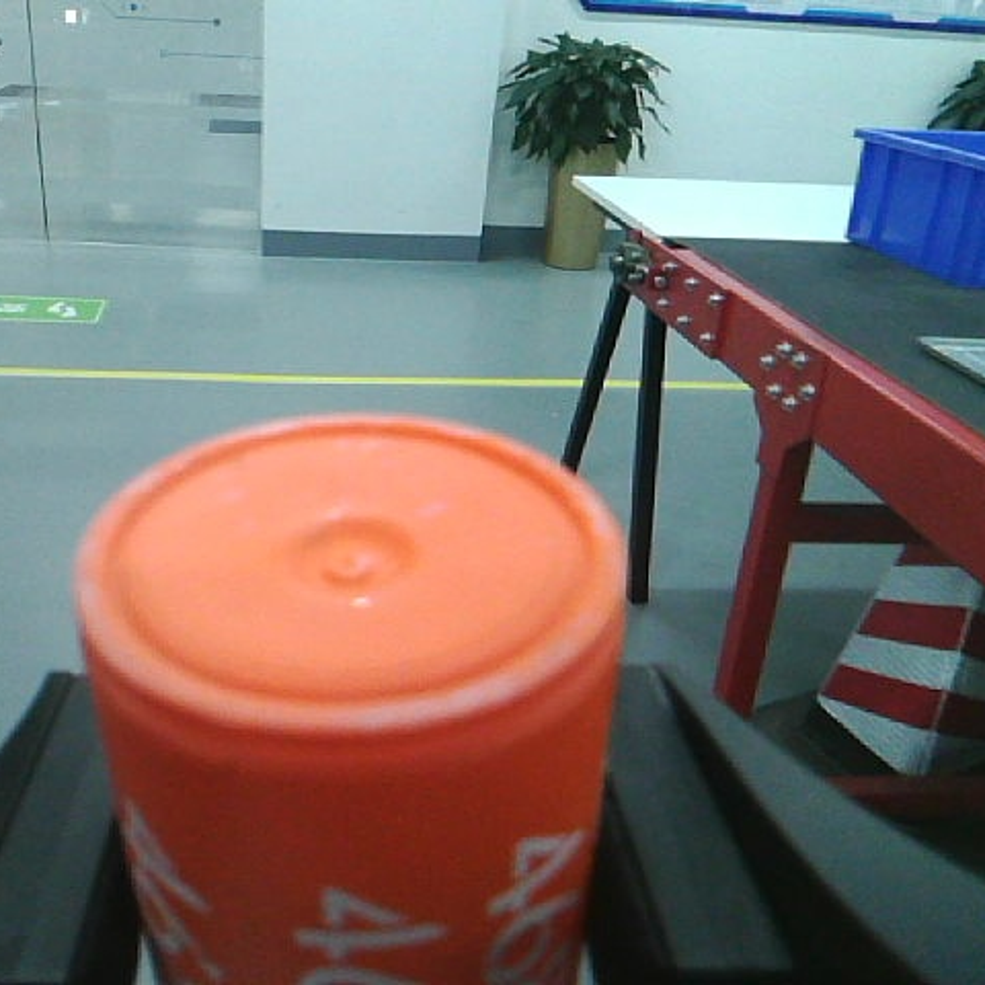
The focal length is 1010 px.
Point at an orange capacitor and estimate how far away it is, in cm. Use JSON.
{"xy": [349, 657], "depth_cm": 7.4}
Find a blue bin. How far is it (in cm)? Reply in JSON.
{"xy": [926, 185], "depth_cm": 151.6}
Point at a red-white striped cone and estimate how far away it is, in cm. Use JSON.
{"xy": [905, 678], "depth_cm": 141.7}
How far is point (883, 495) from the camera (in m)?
1.02
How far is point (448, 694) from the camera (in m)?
0.07
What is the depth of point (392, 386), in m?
3.21
